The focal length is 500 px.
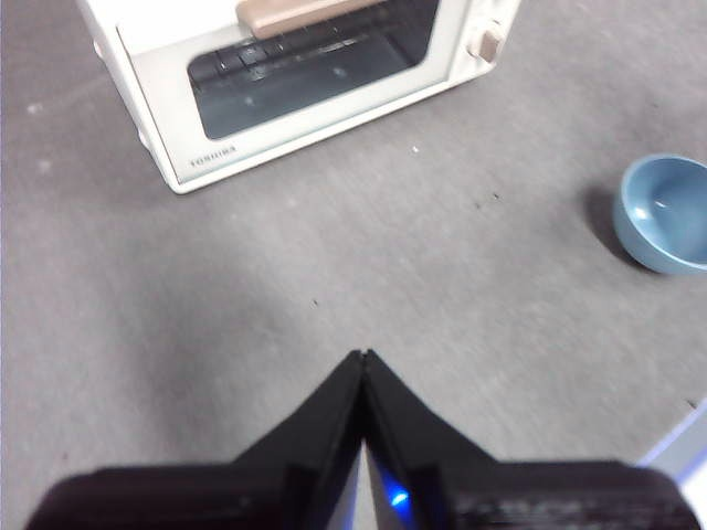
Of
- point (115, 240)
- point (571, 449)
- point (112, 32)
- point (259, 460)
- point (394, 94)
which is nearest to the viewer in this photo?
point (259, 460)

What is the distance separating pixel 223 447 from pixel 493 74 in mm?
488

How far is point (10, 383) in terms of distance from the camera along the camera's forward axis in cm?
38.7

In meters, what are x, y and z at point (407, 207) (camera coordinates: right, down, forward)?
(0.045, -0.058, 0.493)

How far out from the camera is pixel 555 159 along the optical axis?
0.54m

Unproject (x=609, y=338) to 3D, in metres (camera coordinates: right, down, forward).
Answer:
(0.220, 0.065, 0.448)

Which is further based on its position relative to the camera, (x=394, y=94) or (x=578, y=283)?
(x=394, y=94)

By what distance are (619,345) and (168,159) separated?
418 mm

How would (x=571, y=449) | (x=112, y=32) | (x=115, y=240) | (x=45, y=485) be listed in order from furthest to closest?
(x=115, y=240)
(x=571, y=449)
(x=45, y=485)
(x=112, y=32)

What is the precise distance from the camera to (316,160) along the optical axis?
50.9cm

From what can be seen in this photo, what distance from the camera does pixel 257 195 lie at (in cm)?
48.4

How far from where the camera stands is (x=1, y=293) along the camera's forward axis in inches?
16.51

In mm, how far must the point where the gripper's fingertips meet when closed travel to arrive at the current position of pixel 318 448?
41

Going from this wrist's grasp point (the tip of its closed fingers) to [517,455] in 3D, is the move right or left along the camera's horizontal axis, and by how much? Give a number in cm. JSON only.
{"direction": "right", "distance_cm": 12.1}

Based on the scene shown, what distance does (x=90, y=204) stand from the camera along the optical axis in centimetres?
46.4

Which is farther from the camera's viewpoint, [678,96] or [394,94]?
[678,96]

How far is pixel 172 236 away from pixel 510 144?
1.174 ft

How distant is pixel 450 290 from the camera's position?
455 millimetres

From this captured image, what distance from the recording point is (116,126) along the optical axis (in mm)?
506

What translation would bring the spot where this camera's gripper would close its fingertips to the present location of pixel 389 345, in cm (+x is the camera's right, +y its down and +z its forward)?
(2.3, 3.8, 30.3)

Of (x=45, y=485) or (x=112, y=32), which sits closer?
(x=112, y=32)

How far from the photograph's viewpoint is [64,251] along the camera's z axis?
0.44m

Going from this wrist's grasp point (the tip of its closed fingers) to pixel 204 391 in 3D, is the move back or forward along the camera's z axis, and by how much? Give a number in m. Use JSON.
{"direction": "forward", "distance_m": 0.274}

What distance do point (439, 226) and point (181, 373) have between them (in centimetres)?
26.5

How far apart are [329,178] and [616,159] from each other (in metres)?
0.31

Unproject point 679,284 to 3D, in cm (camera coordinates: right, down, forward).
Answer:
(30.4, 1.8, 48.1)

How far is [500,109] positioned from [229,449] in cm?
44.3
